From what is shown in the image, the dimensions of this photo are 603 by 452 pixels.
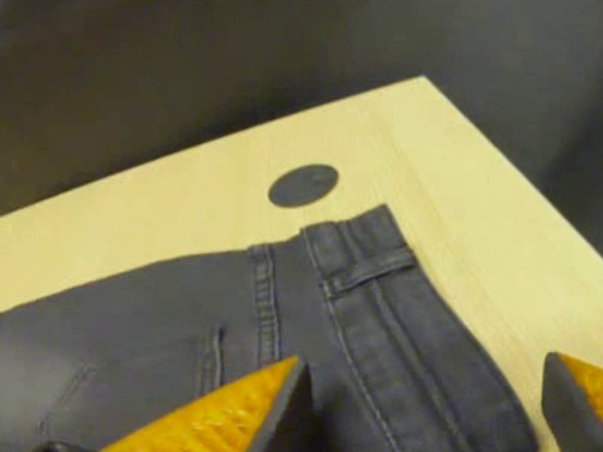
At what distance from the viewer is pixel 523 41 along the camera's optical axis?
43.0 centimetres

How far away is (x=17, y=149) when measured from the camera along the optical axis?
0.476m

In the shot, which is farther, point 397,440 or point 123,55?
point 123,55

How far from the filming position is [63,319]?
287mm

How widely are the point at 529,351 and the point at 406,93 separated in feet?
1.123

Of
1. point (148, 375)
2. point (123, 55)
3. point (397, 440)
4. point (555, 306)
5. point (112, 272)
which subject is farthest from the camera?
point (123, 55)

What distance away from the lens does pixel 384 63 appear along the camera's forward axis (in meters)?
0.468

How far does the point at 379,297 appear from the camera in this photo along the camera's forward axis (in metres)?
0.217

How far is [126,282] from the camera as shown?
0.989 ft

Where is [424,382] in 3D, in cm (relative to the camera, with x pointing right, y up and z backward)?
(4.4, -7.0, -17.0)

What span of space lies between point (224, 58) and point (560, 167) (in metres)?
0.418

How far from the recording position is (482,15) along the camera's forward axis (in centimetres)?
42.4

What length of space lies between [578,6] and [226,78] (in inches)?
15.28

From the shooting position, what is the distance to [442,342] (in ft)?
0.609

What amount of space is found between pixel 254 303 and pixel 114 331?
0.306ft

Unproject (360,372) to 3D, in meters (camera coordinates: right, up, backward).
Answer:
(0.021, -0.068, -0.186)

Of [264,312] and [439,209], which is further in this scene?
[439,209]

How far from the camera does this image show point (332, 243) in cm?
26.2

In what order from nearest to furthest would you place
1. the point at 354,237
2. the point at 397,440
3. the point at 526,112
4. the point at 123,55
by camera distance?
1. the point at 397,440
2. the point at 354,237
3. the point at 123,55
4. the point at 526,112

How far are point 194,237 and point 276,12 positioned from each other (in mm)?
260

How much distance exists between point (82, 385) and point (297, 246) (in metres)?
0.155

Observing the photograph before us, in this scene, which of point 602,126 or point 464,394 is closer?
point 464,394

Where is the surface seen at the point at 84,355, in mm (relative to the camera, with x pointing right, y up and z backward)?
(-131, -87, -249)
